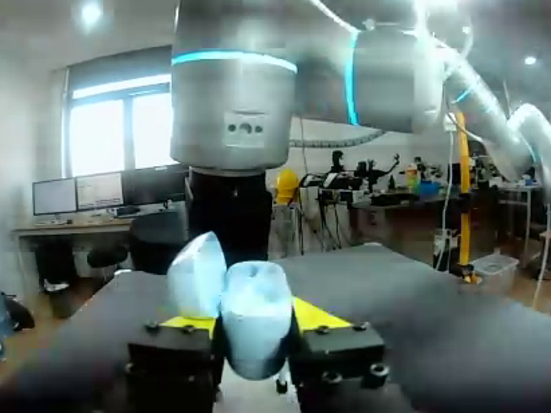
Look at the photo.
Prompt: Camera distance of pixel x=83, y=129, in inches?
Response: It's about 98.2 in away.

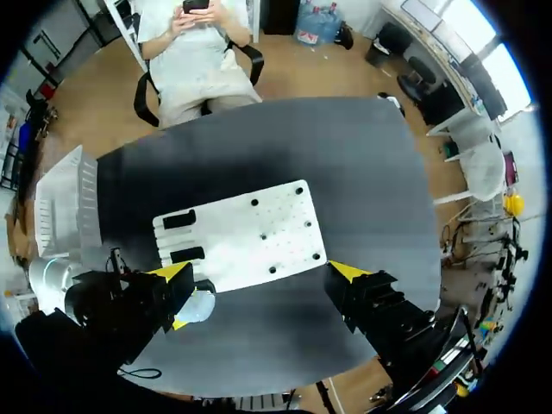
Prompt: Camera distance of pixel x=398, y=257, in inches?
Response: It's about 12.7 in away.

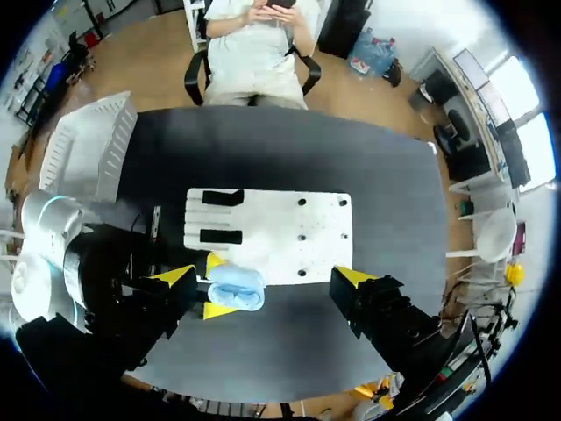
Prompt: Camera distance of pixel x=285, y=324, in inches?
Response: It's about 11.1 in away.

